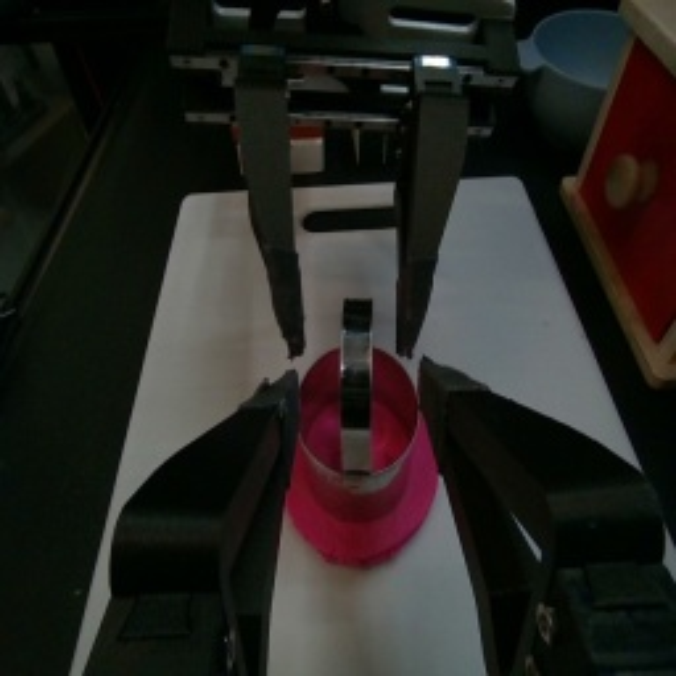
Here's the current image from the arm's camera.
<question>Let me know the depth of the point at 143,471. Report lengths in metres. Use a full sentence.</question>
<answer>The camera is separated from the point at 143,471 by 0.208 meters.</answer>
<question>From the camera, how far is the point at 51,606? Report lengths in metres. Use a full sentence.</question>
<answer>Seen from the camera, the point at 51,606 lies at a depth of 0.178 meters.</answer>
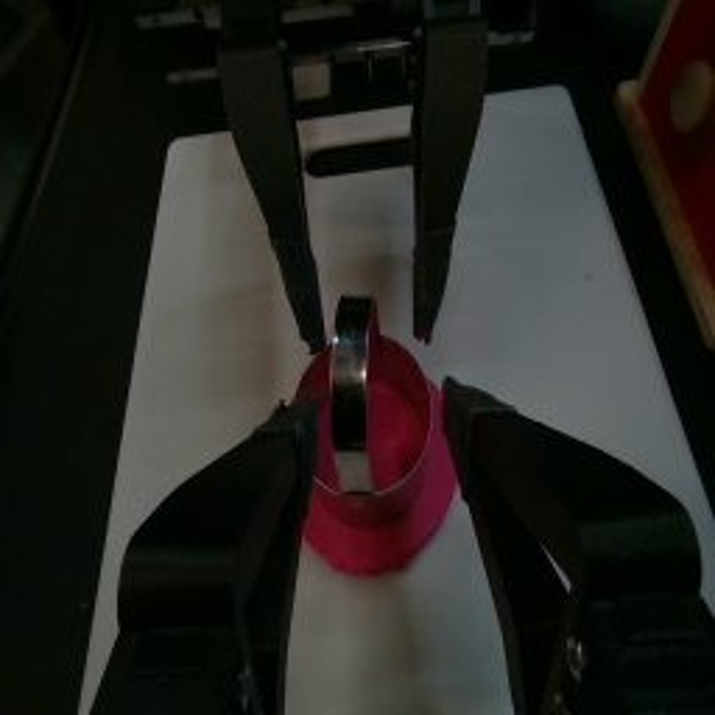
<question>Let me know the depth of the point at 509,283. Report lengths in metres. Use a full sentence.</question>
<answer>The camera is separated from the point at 509,283 by 0.230 meters.</answer>
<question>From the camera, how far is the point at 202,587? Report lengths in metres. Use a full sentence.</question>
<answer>Seen from the camera, the point at 202,587 lies at a depth of 0.070 meters.</answer>
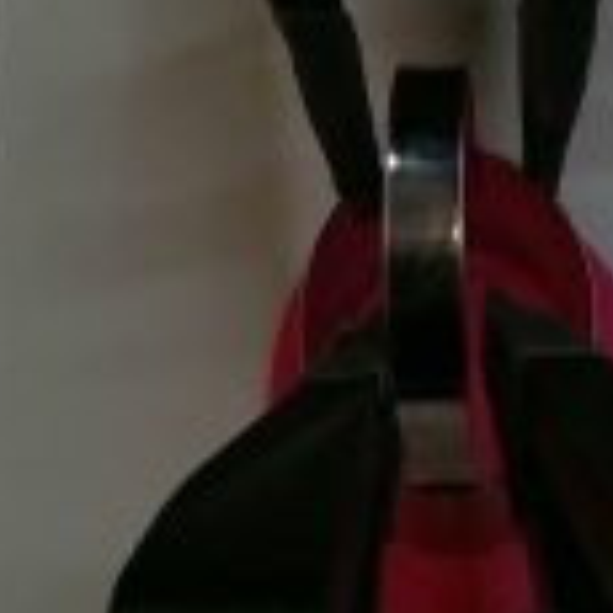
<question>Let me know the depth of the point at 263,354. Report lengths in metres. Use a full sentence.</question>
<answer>The camera is separated from the point at 263,354 by 0.195 meters.</answer>
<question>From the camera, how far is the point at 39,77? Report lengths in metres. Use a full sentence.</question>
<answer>Seen from the camera, the point at 39,77 lies at a depth of 0.240 meters.</answer>
